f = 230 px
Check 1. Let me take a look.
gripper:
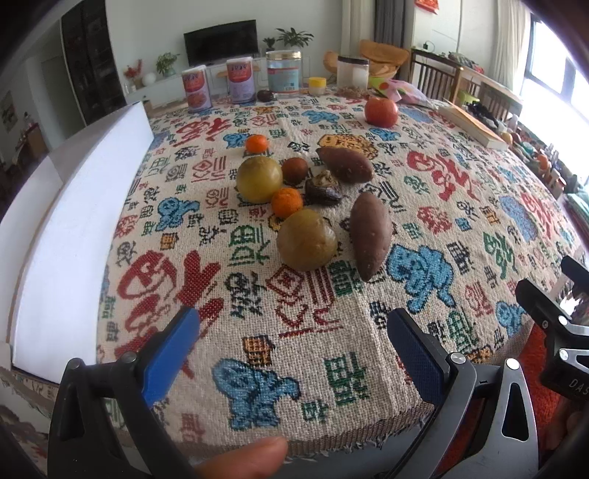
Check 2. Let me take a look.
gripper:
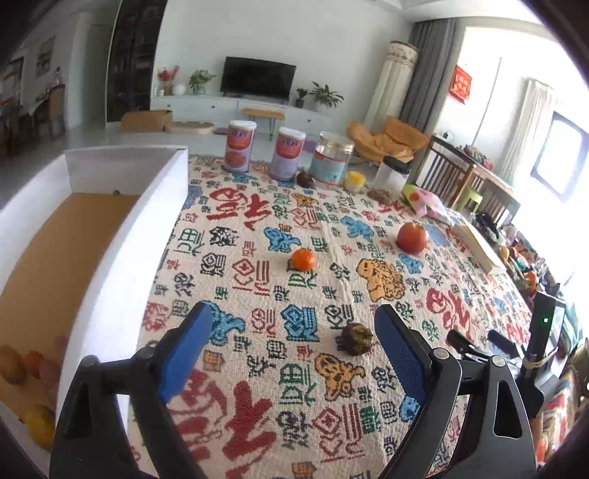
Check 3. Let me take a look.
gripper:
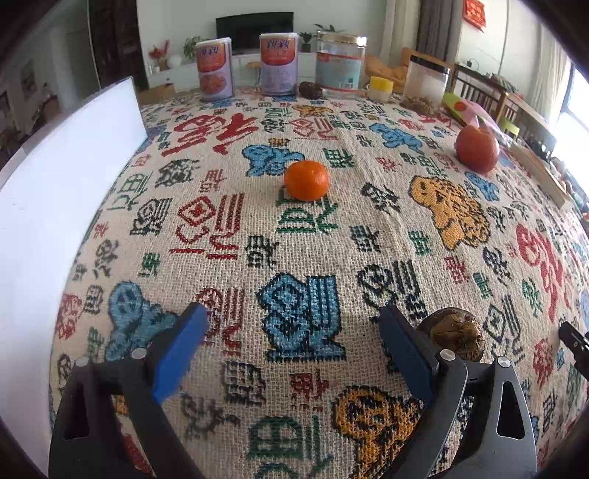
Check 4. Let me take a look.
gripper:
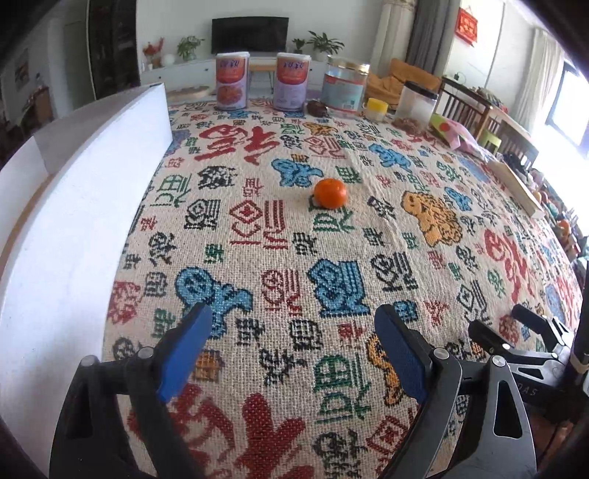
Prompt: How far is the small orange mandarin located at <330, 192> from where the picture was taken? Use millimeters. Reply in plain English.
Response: That's 213 mm.

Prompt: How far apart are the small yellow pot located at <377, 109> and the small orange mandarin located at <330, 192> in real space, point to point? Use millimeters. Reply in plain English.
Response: Around 339 mm.

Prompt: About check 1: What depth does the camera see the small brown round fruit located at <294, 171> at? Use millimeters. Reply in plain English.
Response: The small brown round fruit located at <294, 171> sits about 251 mm away.

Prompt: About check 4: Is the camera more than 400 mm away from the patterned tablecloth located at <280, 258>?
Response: No

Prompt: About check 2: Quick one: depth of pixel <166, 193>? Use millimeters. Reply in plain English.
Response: Around 274 mm.

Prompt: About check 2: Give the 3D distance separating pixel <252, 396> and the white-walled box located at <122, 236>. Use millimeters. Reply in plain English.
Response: Roughly 197 mm.

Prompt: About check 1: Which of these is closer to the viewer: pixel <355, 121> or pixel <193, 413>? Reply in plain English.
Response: Pretty sure it's pixel <193, 413>.

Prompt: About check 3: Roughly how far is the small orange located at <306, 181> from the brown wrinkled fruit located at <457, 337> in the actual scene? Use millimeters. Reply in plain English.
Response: About 133 mm apart.

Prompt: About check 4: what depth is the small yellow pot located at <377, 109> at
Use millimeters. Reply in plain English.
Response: Estimated at 401 mm.

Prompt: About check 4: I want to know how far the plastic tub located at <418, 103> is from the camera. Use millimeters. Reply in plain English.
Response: I'd estimate 371 mm.

